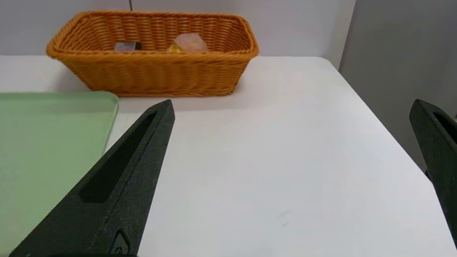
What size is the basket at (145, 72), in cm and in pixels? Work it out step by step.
Real span ≈ 26.8 cm
Opposite edges: (46, 51), (252, 57)
Apparent span = √((252 - 46)² + (57 - 51)²) = 206 px
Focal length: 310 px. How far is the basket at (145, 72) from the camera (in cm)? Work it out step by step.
Distance = focal length × real span / apparent span = 310 × 26.8 / 206 = 40.3 cm
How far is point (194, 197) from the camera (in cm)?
33.1
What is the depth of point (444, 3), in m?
0.679
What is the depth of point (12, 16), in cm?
52.1
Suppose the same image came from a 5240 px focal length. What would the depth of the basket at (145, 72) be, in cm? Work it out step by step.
Distance = focal length × real span / apparent span = 5240 × 26.8 / 206 = 681.7 cm
